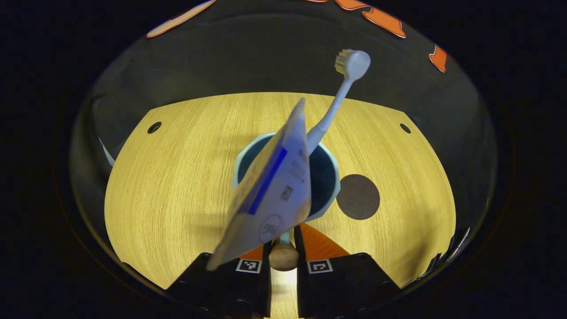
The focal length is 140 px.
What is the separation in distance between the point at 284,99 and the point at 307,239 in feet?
1.206

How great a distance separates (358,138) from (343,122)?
0.056m

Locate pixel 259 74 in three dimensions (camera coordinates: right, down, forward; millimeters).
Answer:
(-60, -263, 285)

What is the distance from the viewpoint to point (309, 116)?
0.323m

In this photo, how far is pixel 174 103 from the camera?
1.081 feet

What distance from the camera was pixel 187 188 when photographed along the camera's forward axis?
0.725ft

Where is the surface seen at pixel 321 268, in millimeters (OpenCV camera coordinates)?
(21, 63, 60)

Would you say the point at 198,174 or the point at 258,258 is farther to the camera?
the point at 198,174

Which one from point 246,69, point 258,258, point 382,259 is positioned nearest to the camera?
point 258,258

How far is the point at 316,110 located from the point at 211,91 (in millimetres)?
296

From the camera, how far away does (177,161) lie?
24.5cm

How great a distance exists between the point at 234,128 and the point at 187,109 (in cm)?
19.3

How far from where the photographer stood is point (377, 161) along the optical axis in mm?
275

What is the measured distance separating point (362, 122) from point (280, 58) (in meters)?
0.271

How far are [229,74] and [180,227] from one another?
0.393m

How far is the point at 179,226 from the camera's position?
0.606ft

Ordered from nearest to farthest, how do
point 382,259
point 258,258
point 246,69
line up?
point 258,258
point 382,259
point 246,69

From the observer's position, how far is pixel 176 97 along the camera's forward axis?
301mm

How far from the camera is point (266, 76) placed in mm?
296

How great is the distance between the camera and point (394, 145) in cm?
30.5

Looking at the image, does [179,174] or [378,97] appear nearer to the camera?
[179,174]

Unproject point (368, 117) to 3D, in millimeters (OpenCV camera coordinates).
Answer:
(239, -163, 341)
